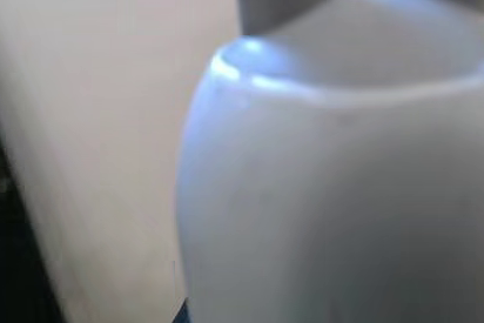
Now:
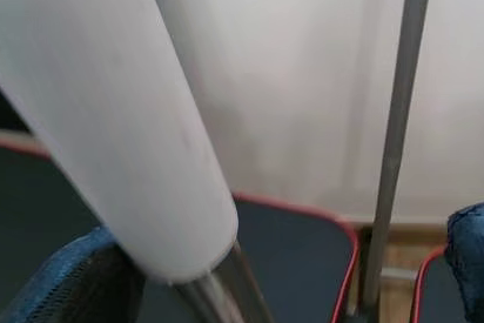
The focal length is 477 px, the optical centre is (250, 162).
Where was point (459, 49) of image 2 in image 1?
hidden
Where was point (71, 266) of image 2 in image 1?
on the gripper
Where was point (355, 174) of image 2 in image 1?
out of view
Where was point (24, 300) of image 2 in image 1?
on the gripper
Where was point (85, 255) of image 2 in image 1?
on the gripper
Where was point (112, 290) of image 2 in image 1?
on the gripper
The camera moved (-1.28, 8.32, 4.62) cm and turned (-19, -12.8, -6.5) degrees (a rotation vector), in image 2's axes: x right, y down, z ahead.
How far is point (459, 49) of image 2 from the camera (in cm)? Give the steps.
Same point in image 1: hidden, so can't triangulate
Depth by eye ~ 57.5 cm
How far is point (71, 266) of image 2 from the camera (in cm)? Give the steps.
Same point in image 1: it moves with the camera, so can't triangulate
Depth by eye ~ 7.5 cm
